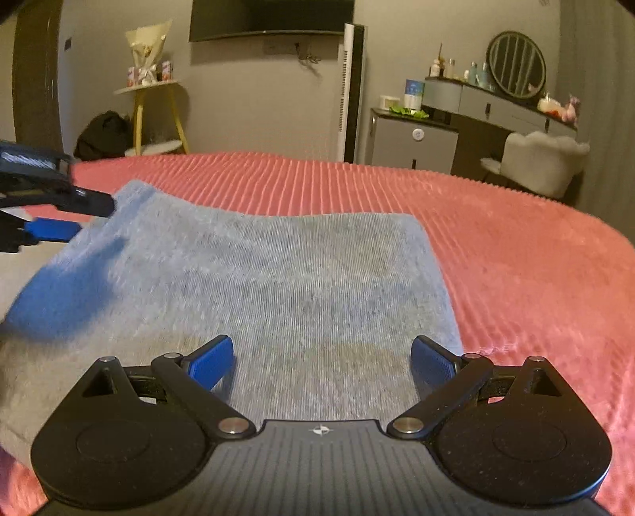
Operator: distance from camera to the spot at pixel x=429, y=130 in inches? Return JSON.
Robot: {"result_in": 47}
Operator: distance from camera to the spot at pixel x=493, y=189 in inches? Return JSON.
Robot: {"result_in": 20}
Operator: distance from camera to the spot at pixel x=370, y=200 in inches? Return JSON.
Robot: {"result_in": 16}
Operator: distance from camera to the spot at pixel x=347, y=464 in inches? Return JSON.
Robot: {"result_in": 2}
Operator: distance from camera to the spot at pixel x=408, y=150 in inches? Return JSON.
Robot: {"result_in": 50}
